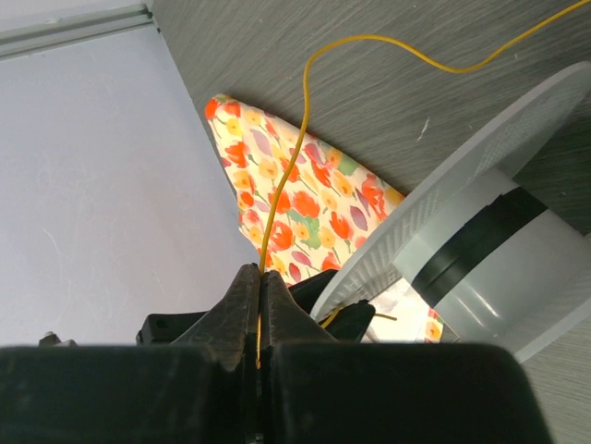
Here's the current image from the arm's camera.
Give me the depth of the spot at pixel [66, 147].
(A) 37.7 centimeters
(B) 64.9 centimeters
B
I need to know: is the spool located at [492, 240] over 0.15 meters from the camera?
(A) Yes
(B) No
A
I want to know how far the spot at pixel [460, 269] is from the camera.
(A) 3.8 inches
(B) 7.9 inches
B
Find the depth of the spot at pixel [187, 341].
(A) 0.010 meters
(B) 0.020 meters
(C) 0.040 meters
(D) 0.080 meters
D
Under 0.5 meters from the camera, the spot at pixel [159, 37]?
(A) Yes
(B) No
B
